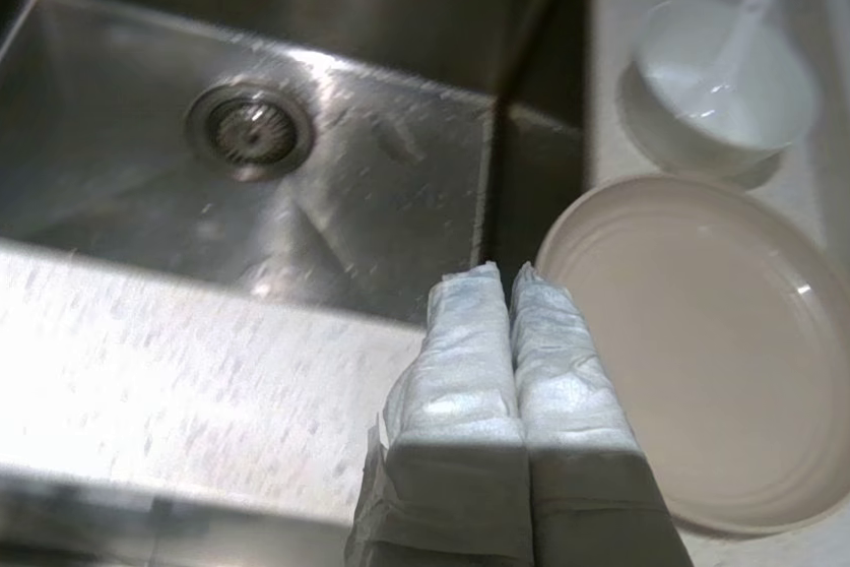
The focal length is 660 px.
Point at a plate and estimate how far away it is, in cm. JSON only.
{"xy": [716, 350], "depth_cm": 35.1}
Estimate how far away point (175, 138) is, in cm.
60.5
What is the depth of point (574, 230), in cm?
34.8
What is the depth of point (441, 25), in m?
0.631
